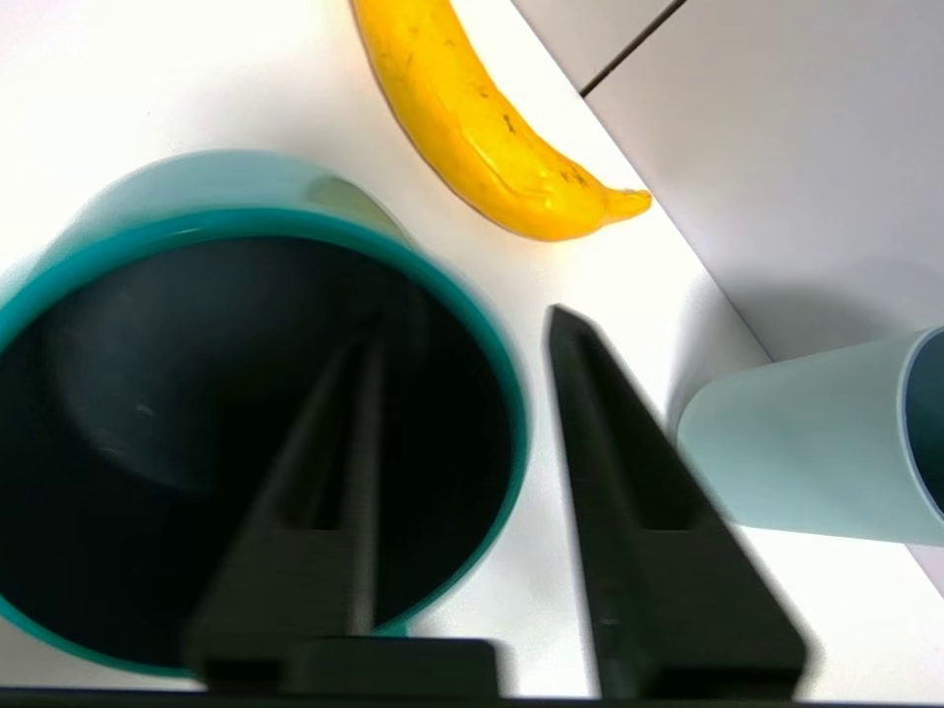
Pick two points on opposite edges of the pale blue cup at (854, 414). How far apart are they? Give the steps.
Physical size ≈ 6.9 cm
Edge pixels: (854, 346), (854, 537)
Size in pixels = 537 − 346 = 191 px
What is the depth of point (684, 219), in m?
0.319
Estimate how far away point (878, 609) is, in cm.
35.3
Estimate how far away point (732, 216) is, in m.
0.296
